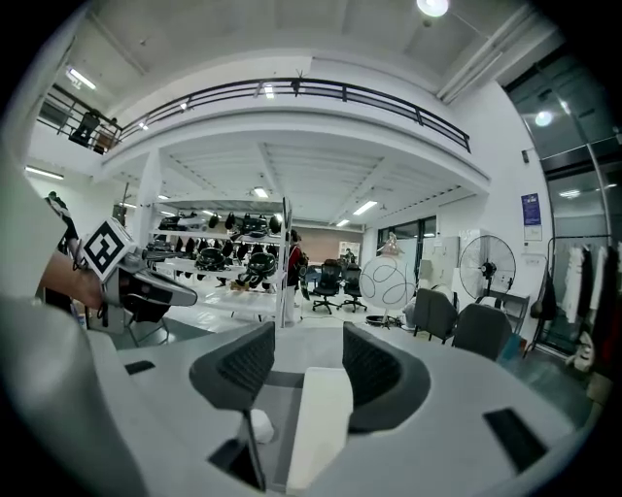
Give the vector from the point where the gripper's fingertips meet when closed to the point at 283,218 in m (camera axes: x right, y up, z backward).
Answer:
(-0.257, 0.384, -1.327)

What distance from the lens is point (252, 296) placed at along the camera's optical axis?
6.149ft

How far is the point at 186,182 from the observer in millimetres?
2989

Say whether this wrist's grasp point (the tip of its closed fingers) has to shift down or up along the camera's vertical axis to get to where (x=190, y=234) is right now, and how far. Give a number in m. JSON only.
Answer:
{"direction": "up", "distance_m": 0.256}

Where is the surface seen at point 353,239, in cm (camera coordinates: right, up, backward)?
(177.8, 51.8, -585.4)

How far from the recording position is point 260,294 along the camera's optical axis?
1.98 m

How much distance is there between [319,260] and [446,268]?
14.026 feet

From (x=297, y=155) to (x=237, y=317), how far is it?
109.19 inches

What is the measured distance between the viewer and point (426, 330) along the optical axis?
1033 millimetres

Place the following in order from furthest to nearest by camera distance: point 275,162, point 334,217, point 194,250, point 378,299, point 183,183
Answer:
1. point 334,217
2. point 183,183
3. point 275,162
4. point 194,250
5. point 378,299

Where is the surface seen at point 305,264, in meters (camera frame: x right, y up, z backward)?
(-0.070, -0.213, -2.463)

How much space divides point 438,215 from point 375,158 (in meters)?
2.17

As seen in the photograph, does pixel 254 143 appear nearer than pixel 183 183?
Yes

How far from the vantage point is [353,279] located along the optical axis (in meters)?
3.62

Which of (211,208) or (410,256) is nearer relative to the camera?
(211,208)

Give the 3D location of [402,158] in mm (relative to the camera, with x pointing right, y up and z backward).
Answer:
(1196, 1202, -1519)

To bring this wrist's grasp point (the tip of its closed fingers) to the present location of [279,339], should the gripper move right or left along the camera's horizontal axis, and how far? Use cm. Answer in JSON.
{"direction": "left", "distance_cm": 10.9}

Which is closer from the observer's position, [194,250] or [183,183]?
[194,250]

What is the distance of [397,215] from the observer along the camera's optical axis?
4342 millimetres

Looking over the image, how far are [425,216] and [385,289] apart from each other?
4.25 metres

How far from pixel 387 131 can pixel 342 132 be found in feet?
1.91

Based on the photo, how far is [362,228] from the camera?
591.0cm

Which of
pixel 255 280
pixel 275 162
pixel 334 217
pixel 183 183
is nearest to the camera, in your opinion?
pixel 255 280

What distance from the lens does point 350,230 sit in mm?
5817

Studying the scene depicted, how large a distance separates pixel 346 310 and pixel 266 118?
3706mm

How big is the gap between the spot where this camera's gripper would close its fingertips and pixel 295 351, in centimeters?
44.4

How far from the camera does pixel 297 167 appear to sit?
2.49 metres
